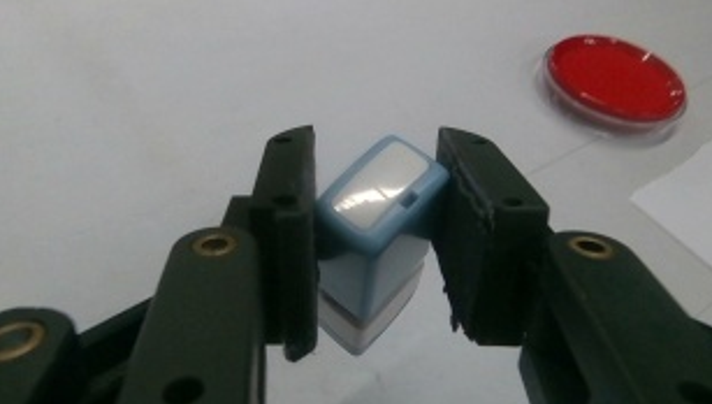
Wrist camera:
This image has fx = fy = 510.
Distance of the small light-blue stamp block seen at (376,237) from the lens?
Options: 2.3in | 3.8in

3.8in

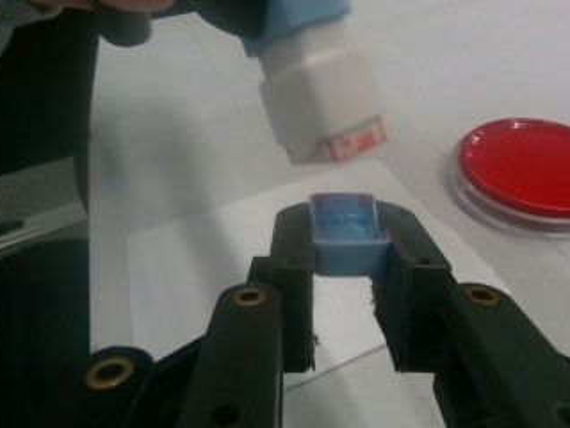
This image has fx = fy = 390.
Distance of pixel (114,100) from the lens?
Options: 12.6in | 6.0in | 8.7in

12.6in

